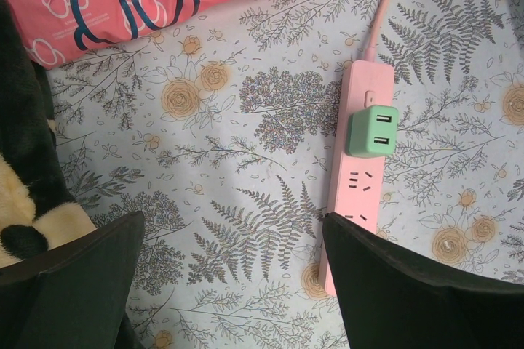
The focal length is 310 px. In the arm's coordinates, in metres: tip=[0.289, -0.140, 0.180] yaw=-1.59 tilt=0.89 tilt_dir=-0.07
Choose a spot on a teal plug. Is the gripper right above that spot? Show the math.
Teal plug: pixel (372, 123)
Spot straight below the gripper: (226, 199)
Gap right in the picture ≈ 0.117 m
Gap up in the picture ≈ 0.065 m
Picture right, in the arm's axes = (cos(yaw), sin(yaw)) = (cos(-1.59), sin(-1.59)) = (-0.019, -1.000)
Picture up, in the arm's axes = (-sin(yaw), cos(yaw)) = (1.000, -0.019)
Move = gap right × picture right + gap up × picture up = 0.117 × (-0.019, -1.000) + 0.065 × (1.000, -0.019) = (0.063, -0.118) m
New position = tip + move = (0.289, -0.140) + (0.063, -0.118) = (0.352, -0.258) m
Length of the move = √(0.063² + (-0.118)²) = 0.134 m
Lined up (within 0.02 m)? 0.134 ≥ 0.02, so no
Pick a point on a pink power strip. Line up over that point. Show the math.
Pink power strip: pixel (356, 183)
Spot straight below the gripper: (226, 199)
Gap right in the picture ≈ 0.124 m
Gap up in the picture ≈ 0.015 m
Picture right, in the arm's axes = (cos(yaw), sin(yaw)) = (cos(-1.59), sin(-1.59)) = (-0.019, -1.000)
Picture up, in the arm's axes = (-sin(yaw), cos(yaw)) = (1.000, -0.019)
Move = gap right × picture right + gap up × picture up = 0.124 × (-0.019, -1.000) + 0.015 × (1.000, -0.019) = (0.013, -0.124) m
New position = tip + move = (0.289, -0.140) + (0.013, -0.124) = (0.302, -0.264) m
Length of the move = √(0.013² + (-0.124)²) = 0.125 m
Lined up to begin with (within 0.02 m)? 0.125 ≥ 0.02, so no
